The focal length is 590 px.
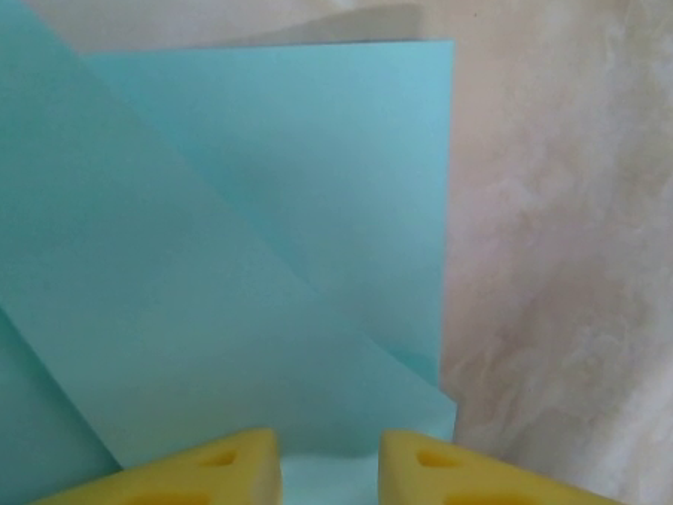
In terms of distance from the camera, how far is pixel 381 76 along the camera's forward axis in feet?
0.289

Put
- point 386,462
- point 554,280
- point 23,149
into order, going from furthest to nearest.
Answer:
point 554,280 > point 386,462 > point 23,149

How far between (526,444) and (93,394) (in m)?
0.114

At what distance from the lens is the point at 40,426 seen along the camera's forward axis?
0.070 m

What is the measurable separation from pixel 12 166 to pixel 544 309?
11.7 cm

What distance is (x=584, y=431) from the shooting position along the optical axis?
0.170 metres

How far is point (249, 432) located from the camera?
0.284ft

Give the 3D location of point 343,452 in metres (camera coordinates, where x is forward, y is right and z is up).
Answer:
(0.103, 0.001, -0.035)

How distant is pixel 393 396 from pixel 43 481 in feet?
0.193

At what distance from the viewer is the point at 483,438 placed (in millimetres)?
135

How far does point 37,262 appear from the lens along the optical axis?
0.212 feet

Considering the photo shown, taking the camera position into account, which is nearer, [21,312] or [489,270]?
[21,312]

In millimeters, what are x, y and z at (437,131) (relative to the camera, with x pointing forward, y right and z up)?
(99, 17, 20)

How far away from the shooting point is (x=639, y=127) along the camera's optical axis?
0.492 ft

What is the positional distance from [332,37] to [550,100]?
0.194 ft

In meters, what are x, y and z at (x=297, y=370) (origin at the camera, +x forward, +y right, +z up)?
(0.091, -0.006, -0.018)

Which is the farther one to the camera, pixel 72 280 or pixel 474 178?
pixel 474 178

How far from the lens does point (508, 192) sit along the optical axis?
120 millimetres

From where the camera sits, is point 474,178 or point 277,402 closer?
point 277,402

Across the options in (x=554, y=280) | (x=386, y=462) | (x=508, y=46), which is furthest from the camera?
(x=554, y=280)

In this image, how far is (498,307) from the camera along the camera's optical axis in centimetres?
12.7

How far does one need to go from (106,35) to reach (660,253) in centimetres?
16.7

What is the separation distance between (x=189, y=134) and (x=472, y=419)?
91 mm
